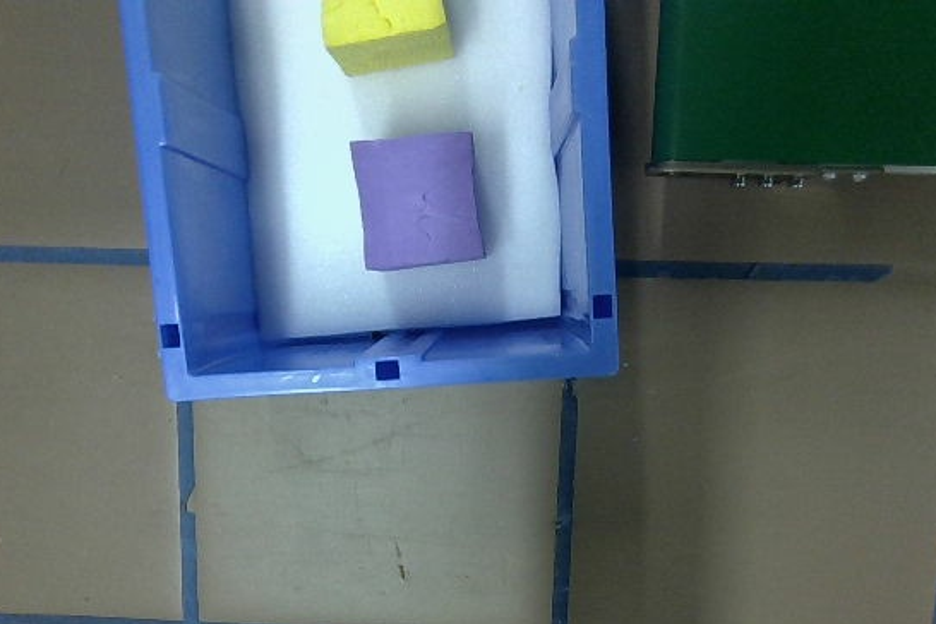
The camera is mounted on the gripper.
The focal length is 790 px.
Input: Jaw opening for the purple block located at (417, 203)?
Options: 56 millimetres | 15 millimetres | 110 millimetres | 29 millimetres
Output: 56 millimetres
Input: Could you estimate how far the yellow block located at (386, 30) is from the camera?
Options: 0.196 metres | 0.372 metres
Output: 0.372 metres
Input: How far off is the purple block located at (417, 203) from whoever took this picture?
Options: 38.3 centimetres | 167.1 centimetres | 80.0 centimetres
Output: 38.3 centimetres
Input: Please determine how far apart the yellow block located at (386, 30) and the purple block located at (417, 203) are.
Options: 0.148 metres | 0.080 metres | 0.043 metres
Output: 0.080 metres
